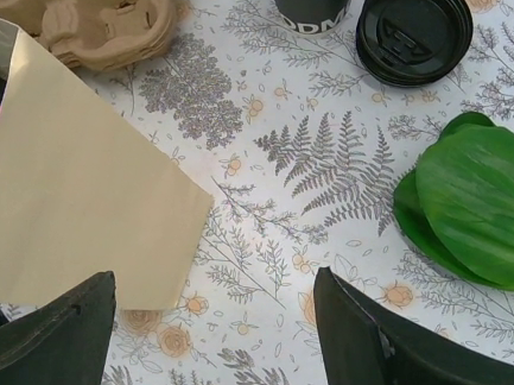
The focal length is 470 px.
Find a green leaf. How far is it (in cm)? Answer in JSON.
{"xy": [501, 204], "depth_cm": 31.2}
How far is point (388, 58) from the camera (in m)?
0.389
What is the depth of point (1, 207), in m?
0.192
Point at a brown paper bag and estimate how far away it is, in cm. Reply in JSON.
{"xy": [74, 199], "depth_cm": 23.4}
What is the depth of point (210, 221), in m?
0.433
